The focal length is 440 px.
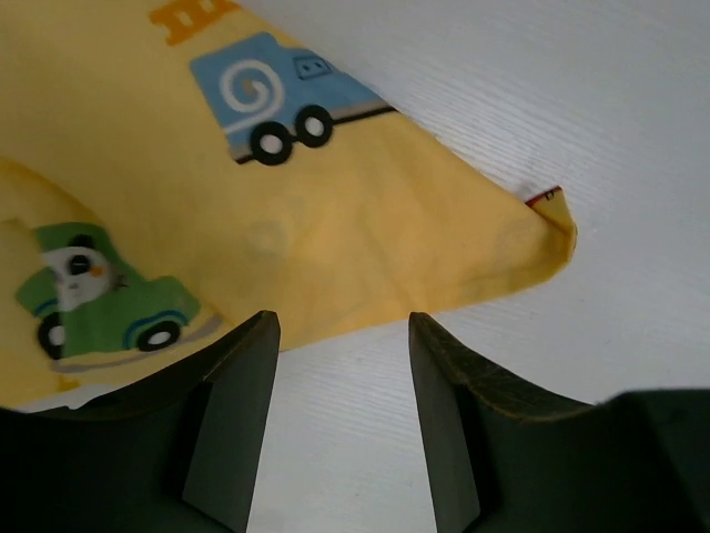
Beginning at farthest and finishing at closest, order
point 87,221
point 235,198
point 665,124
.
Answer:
point 665,124 → point 235,198 → point 87,221

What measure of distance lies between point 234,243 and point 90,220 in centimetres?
5.7

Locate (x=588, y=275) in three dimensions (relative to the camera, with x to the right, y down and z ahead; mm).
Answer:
(129, 2, 242)

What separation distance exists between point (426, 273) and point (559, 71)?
0.118 metres

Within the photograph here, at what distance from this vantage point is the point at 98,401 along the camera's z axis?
0.248ft

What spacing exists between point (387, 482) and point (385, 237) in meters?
0.155

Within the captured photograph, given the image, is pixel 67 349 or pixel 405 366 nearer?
pixel 67 349

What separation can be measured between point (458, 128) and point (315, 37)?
0.258 feet

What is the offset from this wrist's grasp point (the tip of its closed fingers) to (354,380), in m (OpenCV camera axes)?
(0.004, 0.044, 0.094)

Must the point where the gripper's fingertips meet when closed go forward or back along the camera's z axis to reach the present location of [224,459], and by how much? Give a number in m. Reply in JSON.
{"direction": "back", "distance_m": 0.055}

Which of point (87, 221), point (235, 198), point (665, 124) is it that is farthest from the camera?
point (665, 124)

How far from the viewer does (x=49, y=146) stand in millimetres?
182

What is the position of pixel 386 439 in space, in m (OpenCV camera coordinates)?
(0.017, 0.099, 0.258)

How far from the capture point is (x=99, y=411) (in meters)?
0.065

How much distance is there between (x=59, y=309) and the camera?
0.548 feet

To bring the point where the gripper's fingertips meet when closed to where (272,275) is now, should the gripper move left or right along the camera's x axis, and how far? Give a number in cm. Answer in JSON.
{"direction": "left", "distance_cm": 3.5}

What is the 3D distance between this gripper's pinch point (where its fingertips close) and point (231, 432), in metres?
0.059

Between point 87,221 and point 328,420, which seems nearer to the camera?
point 87,221

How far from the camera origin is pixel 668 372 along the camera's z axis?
267 millimetres

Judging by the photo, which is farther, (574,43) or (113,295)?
(574,43)

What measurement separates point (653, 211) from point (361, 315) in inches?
6.71

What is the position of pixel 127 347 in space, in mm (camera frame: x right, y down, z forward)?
(-93, 30, 173)

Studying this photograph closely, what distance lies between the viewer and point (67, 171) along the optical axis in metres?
0.184

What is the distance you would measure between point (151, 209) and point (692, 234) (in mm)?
285

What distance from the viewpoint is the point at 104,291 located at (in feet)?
0.554

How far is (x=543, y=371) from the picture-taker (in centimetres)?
25.6

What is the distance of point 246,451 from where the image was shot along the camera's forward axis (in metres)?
0.112
